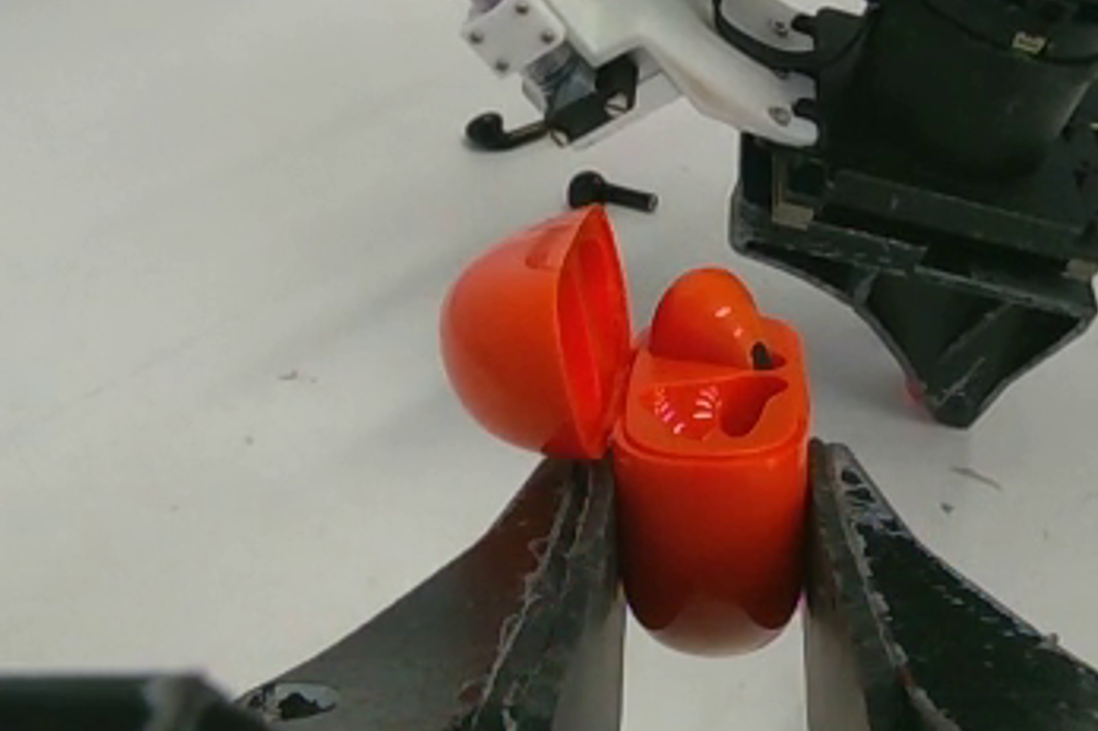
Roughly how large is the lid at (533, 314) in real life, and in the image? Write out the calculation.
Actual span: about 2.5 cm
Edges: (528, 230), (544, 455)
Apparent span = sqrt((544 - 528)^2 + (455 - 230)^2) = 226 px
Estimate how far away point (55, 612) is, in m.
0.326
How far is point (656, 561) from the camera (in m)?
0.125
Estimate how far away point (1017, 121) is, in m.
0.302
